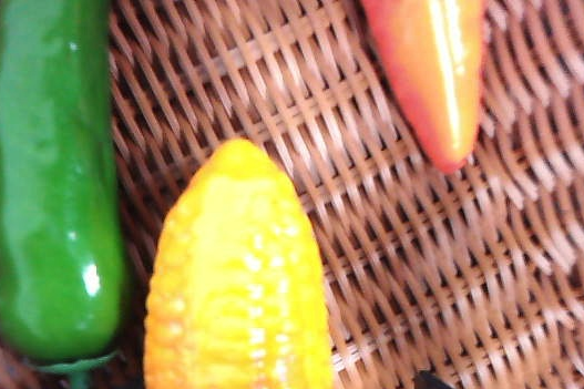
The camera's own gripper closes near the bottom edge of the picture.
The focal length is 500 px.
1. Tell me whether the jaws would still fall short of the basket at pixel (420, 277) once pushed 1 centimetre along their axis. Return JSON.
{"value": true}
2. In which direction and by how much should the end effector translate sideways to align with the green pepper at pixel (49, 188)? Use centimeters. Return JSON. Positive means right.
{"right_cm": -5.3}
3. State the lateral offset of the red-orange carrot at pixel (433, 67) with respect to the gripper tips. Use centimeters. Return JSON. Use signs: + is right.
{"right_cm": 3.6}
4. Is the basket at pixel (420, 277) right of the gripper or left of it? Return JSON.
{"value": "right"}
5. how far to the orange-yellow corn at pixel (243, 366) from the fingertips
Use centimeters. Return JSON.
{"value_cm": 3.2}
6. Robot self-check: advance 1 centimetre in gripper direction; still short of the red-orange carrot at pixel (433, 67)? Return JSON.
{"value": true}
